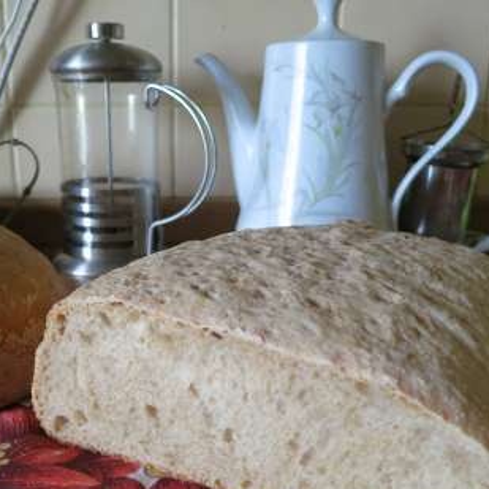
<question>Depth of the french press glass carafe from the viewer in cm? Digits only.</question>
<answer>56.2</answer>
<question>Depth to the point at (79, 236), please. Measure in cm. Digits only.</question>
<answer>51.1</answer>
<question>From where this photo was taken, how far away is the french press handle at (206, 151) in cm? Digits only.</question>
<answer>50.1</answer>
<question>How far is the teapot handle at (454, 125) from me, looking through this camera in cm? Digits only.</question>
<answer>45.2</answer>
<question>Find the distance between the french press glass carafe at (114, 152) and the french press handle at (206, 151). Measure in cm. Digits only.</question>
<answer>9.9</answer>
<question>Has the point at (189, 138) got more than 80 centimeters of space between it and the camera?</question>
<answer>No</answer>
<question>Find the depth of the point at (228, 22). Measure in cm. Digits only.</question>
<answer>53.8</answer>
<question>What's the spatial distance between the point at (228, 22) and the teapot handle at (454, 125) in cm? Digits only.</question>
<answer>20.2</answer>
